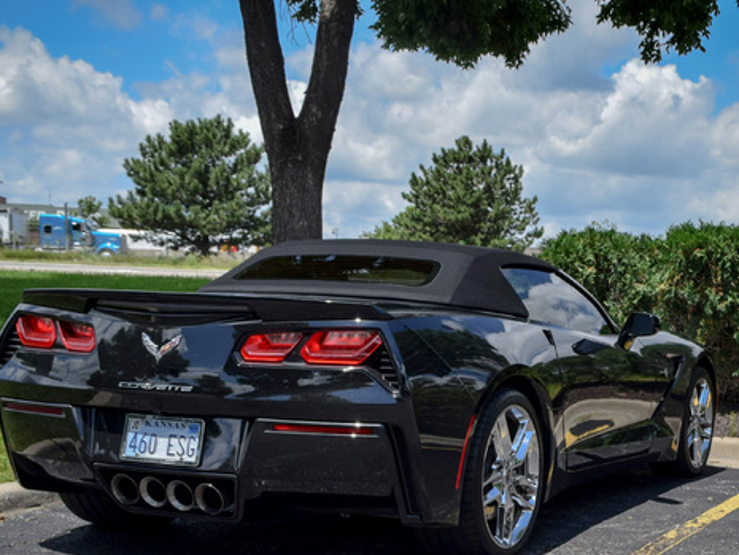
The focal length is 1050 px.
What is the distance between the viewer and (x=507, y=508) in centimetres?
458

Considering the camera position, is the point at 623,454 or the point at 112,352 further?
the point at 623,454

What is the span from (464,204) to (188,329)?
4501cm

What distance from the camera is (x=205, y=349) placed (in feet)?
13.5

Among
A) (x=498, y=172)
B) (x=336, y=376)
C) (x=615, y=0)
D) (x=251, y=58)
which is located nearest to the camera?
(x=336, y=376)

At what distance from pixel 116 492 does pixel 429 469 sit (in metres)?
1.29

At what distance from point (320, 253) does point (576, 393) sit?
1.58 m

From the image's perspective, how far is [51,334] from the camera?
14.8 feet

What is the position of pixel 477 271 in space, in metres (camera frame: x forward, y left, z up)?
(5.13, -0.53, 0.03)

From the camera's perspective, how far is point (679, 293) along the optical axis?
966 centimetres

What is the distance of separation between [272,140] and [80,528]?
670 cm

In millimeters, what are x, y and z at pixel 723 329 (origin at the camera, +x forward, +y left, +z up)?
(9628, -3263, -483)

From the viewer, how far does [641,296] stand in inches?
393

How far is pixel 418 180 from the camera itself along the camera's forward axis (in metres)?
50.6

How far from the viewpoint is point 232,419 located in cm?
402

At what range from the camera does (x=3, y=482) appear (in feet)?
19.3

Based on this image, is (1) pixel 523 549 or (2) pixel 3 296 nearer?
(1) pixel 523 549

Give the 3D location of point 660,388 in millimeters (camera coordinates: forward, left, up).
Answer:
(6314, -1756, -672)

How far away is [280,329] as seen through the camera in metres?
4.05

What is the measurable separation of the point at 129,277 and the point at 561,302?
1858cm

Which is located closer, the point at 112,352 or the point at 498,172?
the point at 112,352

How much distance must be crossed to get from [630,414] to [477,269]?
1.44 m

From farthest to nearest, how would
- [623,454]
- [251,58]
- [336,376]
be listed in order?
[251,58], [623,454], [336,376]
